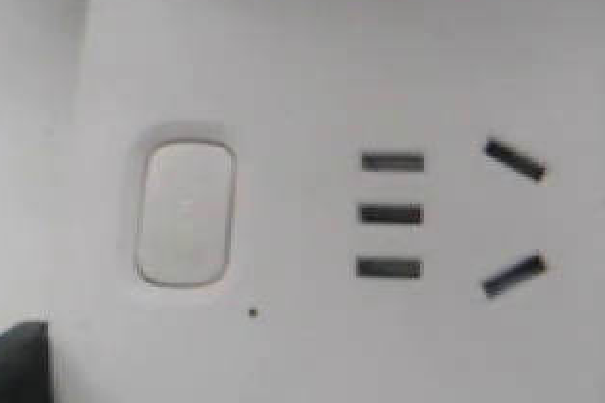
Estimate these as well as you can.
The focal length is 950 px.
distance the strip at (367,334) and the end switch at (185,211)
Approximately 0.027 m.
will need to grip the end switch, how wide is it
Around 0.011 m, I'd say.
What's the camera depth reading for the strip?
It's about 0.108 m away.
